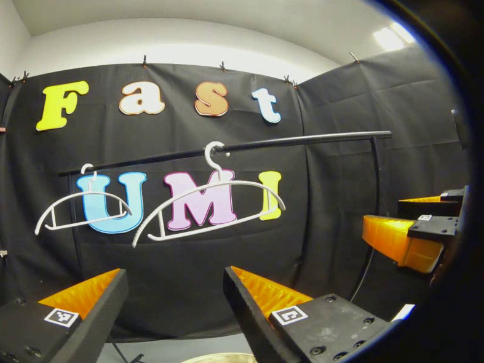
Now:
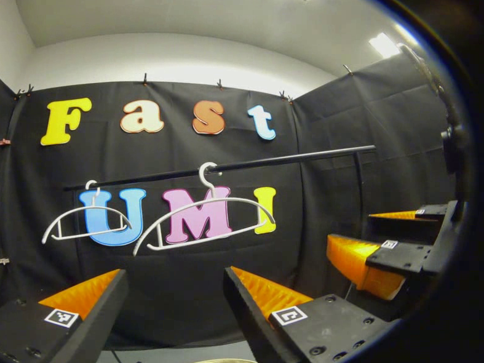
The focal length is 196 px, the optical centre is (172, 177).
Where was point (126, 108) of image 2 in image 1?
[125, 90]
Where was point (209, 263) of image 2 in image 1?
[212, 251]
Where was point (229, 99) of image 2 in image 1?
[233, 81]
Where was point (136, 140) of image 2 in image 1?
[136, 122]
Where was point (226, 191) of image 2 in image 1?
[230, 174]
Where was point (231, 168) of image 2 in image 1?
[238, 148]
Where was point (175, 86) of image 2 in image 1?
[176, 68]
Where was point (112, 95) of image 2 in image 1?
[111, 77]
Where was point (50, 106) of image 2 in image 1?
[45, 90]
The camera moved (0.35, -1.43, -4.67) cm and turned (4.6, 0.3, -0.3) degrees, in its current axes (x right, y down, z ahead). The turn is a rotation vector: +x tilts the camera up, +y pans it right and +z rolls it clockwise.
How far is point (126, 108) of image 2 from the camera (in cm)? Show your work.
Match in image 1: (125, 90)
Lens distortion: too large to triangulate
Estimated depth ≈ 101.6 cm
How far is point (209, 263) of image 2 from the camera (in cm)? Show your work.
Match in image 1: (212, 251)
Lens distortion: too large to triangulate
Estimated depth ≈ 89.7 cm
